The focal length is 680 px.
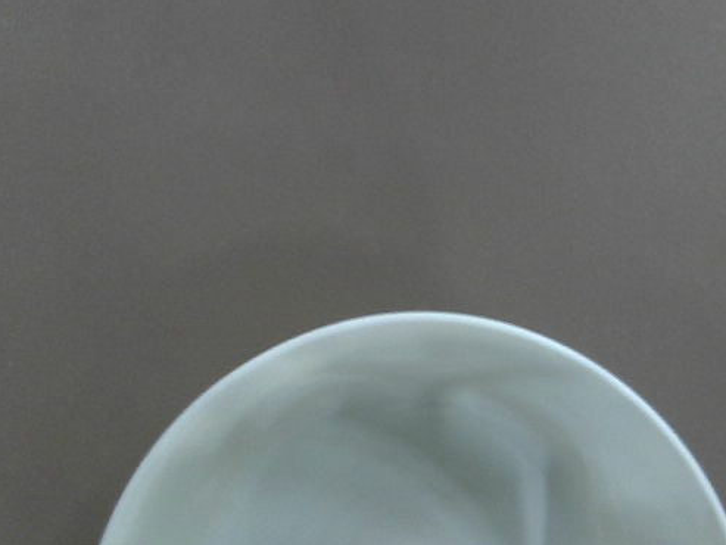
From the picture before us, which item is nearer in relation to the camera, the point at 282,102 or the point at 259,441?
the point at 259,441

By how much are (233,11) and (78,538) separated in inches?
5.51

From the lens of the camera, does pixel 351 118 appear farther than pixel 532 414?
Yes

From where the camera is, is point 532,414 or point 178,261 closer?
point 532,414

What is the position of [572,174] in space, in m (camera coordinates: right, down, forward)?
(0.056, -0.026, 0.182)

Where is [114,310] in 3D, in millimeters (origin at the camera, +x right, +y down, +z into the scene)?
(-62, 9, 173)

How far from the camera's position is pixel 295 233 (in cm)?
17.7

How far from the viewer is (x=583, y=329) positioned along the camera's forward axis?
6.88 inches

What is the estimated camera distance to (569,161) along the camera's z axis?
0.597 ft

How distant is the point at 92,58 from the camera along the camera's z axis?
184 millimetres

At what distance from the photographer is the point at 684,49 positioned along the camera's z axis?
0.618ft

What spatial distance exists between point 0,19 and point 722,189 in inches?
7.79

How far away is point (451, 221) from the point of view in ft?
0.59

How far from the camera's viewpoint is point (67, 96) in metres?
0.18

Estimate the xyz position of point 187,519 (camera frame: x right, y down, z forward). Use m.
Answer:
(-0.038, 0.053, 0.148)

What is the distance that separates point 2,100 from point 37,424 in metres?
0.08

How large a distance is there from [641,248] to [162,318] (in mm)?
125

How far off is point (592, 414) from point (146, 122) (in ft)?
0.43

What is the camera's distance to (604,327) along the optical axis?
0.17 meters

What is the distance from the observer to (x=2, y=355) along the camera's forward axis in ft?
0.56

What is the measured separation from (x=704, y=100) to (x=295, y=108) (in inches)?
4.38
